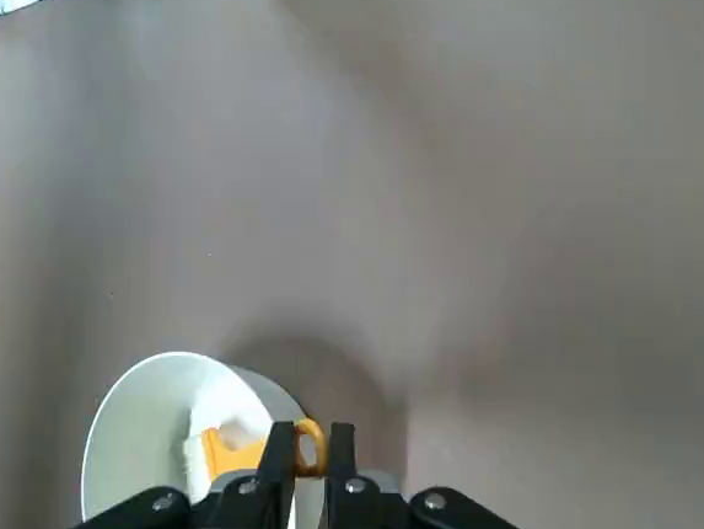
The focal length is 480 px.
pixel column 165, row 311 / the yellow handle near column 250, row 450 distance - 10.6cm.
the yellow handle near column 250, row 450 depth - 20.3cm.
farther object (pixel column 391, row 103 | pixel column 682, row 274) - Pixel column 391, row 103.
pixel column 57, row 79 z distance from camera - 35.1cm.
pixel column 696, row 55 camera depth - 17.6cm.
